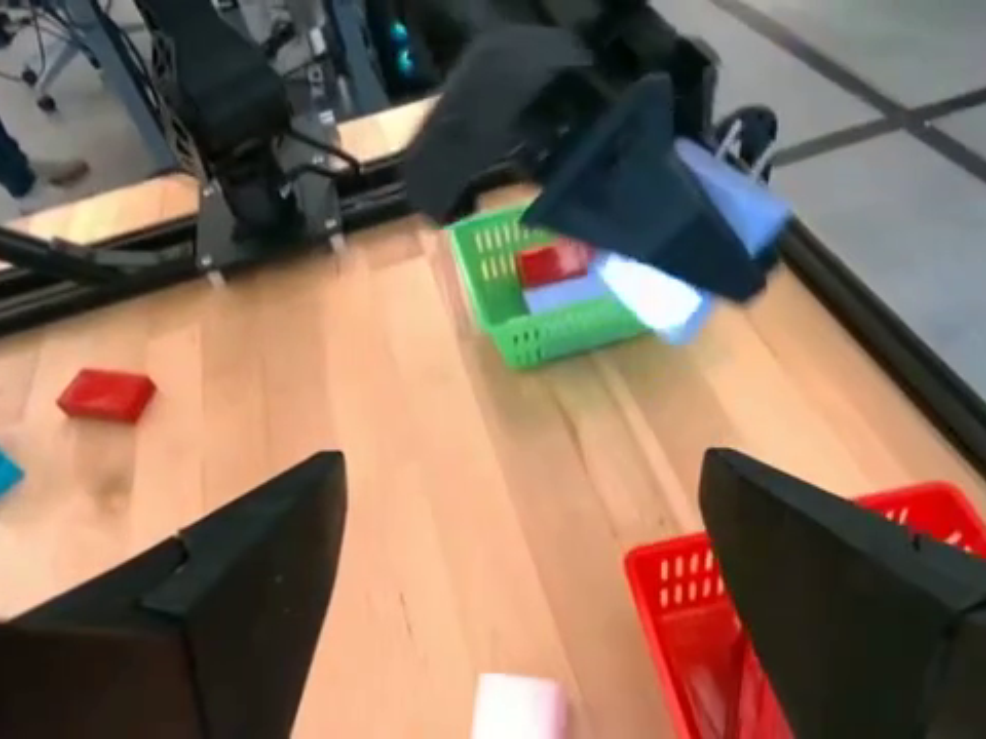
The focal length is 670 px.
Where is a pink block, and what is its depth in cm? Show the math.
Position in the image: (520, 711)
Opposite edges: (475, 706), (565, 706)
Size in the image = 565 - 475 = 90 px
True size: about 4.0 cm
Depth = focal length * true size / size in the image = 670 * 4.0 / 90 = 29.8 cm
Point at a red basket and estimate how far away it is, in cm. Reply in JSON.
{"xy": [722, 701], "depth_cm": 30.3}
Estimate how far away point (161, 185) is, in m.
0.686
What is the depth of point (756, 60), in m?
2.258
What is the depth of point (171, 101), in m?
0.479
